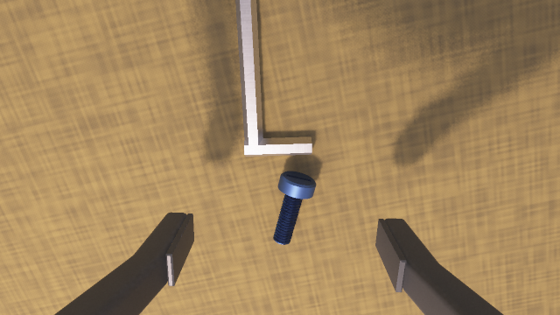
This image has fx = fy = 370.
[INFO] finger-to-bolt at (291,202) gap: 0.9 inches.
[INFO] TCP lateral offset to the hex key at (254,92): Left: 0.5 inches.
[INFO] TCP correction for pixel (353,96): Right: 1.1 inches / up: 1.7 inches.
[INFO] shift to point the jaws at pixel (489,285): Right: 3.9 inches / down: 1.9 inches.
